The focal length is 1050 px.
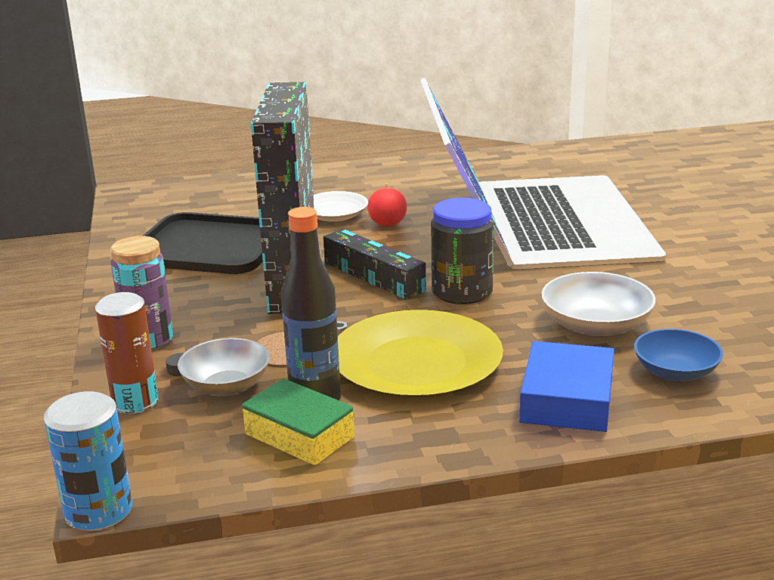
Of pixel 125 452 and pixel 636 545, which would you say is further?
pixel 636 545

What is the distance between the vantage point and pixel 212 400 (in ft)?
3.987

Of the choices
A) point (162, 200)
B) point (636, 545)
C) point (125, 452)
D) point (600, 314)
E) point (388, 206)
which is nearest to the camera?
point (125, 452)

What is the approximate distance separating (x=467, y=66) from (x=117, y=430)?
3.900 m

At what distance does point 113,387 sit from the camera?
1177 mm

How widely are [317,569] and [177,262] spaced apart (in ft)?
3.054

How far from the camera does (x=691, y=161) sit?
74.85 inches

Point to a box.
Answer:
(375,263)

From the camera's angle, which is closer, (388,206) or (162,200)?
(388,206)

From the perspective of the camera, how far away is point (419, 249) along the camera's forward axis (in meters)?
1.585

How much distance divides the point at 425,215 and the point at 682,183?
0.461 metres

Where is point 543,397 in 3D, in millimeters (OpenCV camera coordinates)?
(170, 117, 1133)

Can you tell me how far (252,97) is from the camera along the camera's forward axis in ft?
17.333

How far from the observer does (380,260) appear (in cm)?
144.8

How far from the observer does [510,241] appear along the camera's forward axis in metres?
1.573

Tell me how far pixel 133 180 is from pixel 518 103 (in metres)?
1.704

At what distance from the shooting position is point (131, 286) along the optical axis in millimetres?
1279

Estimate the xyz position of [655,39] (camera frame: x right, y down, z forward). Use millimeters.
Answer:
(1089, -1016, 4239)
